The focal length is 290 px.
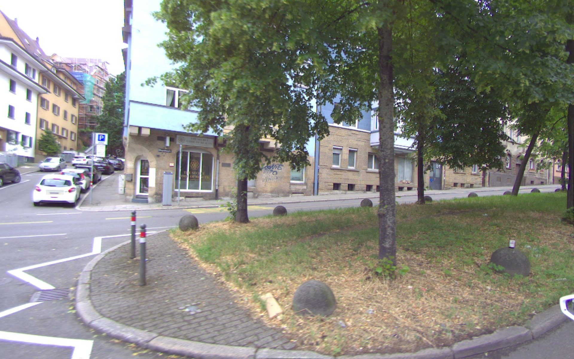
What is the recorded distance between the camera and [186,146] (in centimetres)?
1744

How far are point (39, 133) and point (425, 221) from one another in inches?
2040

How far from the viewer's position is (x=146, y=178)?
16.2 metres

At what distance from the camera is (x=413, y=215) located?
8.88 meters

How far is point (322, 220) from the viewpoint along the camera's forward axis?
7.76 meters

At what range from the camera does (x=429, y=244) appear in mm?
5336

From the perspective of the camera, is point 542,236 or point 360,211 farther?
point 360,211

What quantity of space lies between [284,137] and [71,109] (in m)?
66.6

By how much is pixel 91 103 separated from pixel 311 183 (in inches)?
2326

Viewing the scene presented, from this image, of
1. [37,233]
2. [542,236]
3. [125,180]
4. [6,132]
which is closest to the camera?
[542,236]

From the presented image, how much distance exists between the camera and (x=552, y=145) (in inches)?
746

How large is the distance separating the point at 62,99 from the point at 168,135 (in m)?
50.2

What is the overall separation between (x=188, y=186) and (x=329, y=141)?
36.1ft

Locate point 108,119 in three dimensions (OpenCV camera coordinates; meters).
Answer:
(-31.07, -10.28, 50.55)

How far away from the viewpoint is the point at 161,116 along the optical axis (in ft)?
50.8

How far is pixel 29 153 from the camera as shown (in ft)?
137

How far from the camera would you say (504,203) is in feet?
38.6

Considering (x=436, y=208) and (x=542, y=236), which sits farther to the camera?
(x=436, y=208)

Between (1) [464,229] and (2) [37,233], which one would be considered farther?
(2) [37,233]

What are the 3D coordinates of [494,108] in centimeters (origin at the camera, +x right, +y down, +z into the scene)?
(540, -185, 776)

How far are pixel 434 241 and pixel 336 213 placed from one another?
3938 millimetres

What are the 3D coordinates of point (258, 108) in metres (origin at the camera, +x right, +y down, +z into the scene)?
(-0.51, -1.15, 4.81)

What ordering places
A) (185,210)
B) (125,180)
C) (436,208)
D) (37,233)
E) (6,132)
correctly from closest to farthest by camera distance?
(37,233), (436,208), (185,210), (125,180), (6,132)
